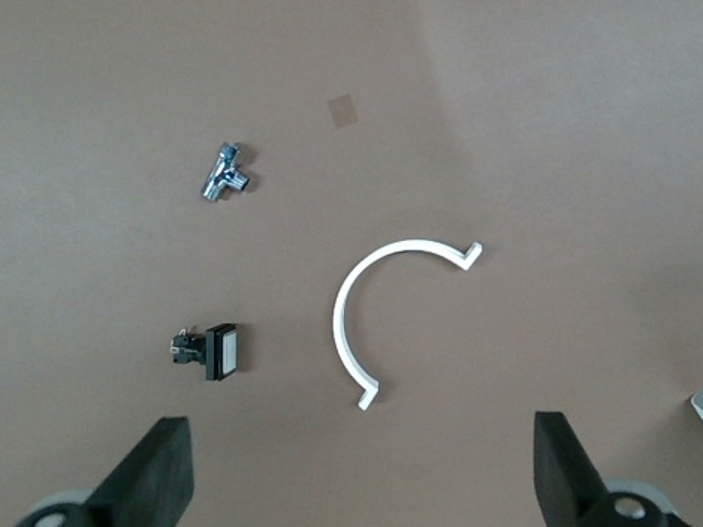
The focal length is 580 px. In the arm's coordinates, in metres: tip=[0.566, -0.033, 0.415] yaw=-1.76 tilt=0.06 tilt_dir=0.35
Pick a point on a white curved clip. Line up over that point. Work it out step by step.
White curved clip: pixel (425, 246)
Where the gripper would land: (405, 252)
Offset right in the image ≈ 0.020 m
Offset up in the image ≈ 0.008 m
Image right, in the arm's axes = (cos(yaw), sin(yaw)) = (cos(-1.76), sin(-1.76)) = (-0.188, -0.982)
Image up, in the arm's axes = (-sin(yaw), cos(yaw)) = (0.982, -0.188)
Move = offset right × image right + offset up × image up = 0.020 × (-0.188, -0.982) + 0.008 × (0.982, -0.188) = (0.004, -0.021) m
Target = tip + move = (0.566, -0.033) + (0.004, -0.021) = (0.570, -0.054) m
Length of the move = √(0.004² + (-0.021)²) = 0.021 m
Already lined up (within 0.02 m)? 0.021 ≥ 0.02, so no
